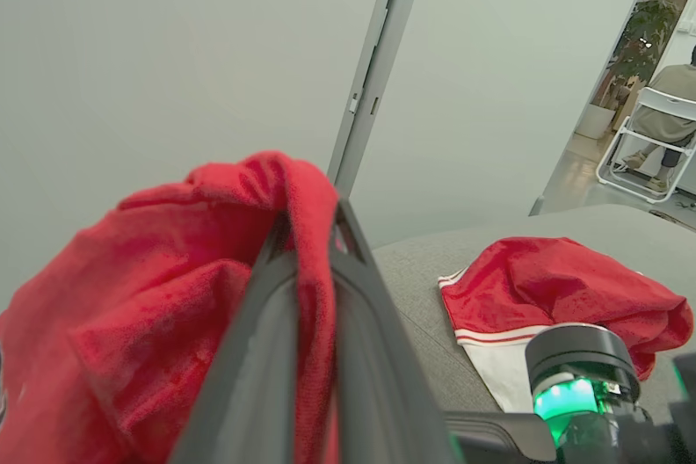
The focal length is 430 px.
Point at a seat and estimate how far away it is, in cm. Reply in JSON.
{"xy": [655, 100], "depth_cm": 287.8}
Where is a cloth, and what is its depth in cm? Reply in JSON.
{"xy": [537, 285], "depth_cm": 45.8}
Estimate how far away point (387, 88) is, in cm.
82.2
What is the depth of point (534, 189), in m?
1.44
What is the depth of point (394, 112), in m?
0.86
